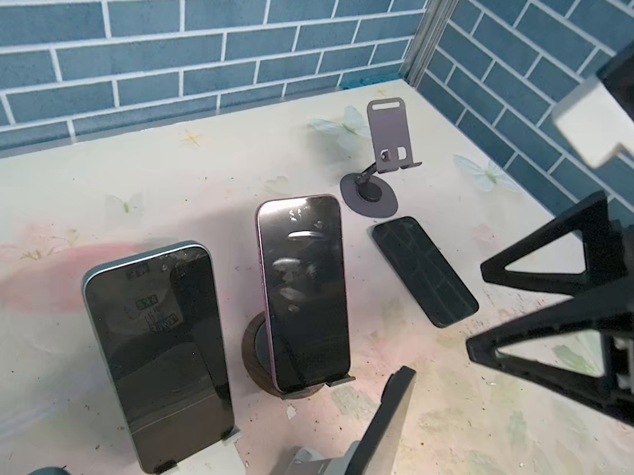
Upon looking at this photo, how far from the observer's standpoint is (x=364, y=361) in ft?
1.280

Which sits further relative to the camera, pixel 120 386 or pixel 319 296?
pixel 319 296

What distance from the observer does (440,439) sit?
0.363 metres

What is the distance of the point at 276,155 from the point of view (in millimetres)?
554

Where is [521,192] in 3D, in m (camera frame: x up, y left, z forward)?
(0.060, -0.324, 0.683)

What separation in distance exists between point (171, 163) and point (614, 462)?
0.588m

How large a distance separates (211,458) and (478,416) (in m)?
0.272

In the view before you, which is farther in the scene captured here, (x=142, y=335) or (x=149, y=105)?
(x=149, y=105)

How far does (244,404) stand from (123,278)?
185mm

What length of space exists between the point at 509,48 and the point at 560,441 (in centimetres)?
57.3

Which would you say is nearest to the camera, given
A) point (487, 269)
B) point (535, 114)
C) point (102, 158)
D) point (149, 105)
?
point (487, 269)

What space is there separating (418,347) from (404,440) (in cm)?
10.0

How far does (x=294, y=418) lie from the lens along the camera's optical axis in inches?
13.03

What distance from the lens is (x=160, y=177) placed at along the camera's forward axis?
46.7 cm

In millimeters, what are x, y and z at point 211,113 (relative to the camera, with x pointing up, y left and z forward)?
(170, 163, 598)

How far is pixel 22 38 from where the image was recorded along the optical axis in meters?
0.398

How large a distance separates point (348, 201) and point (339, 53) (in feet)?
0.912

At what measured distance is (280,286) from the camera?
0.297 metres

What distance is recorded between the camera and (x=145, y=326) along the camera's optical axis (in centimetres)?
20.3

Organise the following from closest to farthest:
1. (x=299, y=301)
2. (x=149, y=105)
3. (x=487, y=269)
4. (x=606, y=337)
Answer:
(x=606, y=337) < (x=487, y=269) < (x=299, y=301) < (x=149, y=105)

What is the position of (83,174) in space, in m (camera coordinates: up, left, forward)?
(0.067, 0.271, 0.433)

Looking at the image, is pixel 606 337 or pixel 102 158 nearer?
pixel 606 337

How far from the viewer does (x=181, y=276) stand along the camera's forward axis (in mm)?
210
